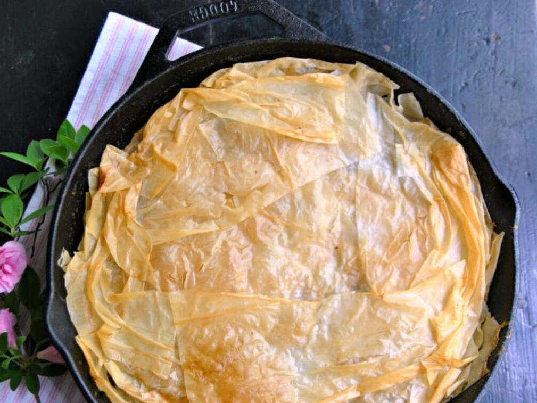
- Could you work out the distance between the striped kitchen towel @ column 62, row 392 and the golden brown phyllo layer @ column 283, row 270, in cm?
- 18.7 cm
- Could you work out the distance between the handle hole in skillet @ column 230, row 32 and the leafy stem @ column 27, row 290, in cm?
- 24.1 cm
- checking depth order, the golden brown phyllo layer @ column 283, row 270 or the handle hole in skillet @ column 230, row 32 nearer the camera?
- the golden brown phyllo layer
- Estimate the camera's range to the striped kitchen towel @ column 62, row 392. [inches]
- 25.2 in
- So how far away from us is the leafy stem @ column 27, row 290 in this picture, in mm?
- 615 mm
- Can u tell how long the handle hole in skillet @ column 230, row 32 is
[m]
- 0.082 m
